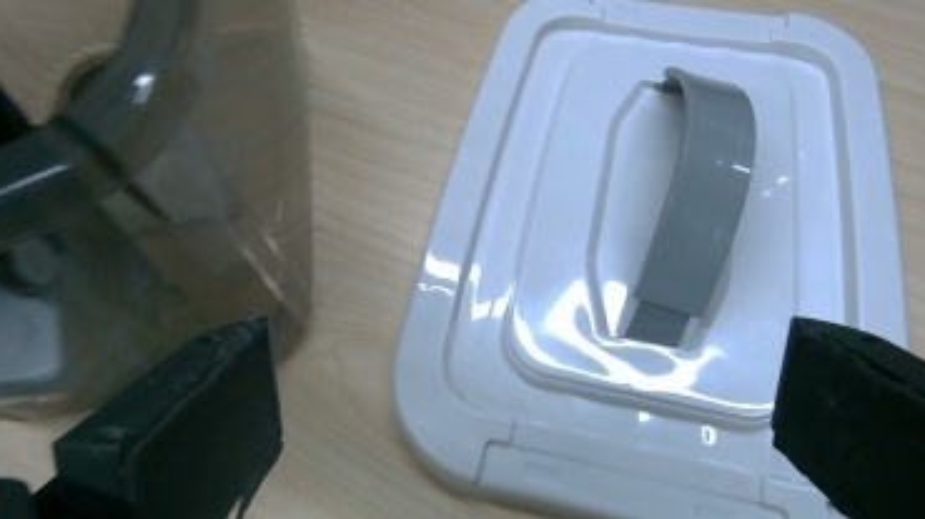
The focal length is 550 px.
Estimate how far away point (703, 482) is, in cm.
17.0
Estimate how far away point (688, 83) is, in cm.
20.0
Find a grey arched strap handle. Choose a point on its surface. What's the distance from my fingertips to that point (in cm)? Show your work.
Where the fingertips would meet: pixel (521, 332), depth ≈ 11.2 cm
Grey arched strap handle: pixel (698, 209), depth ≈ 17.6 cm
Forward = object depth − fingertip depth = 17.6 − 11.2 = 6.4 cm
Right of the fingertips ≈ 6.2 cm
Down from the fingertips ≈ -3.6 cm
Distance = √(forward² + right² + down²) = √(6.4² + 6.2² + (-3.6)²) = 9.6 cm
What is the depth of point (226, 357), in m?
0.076
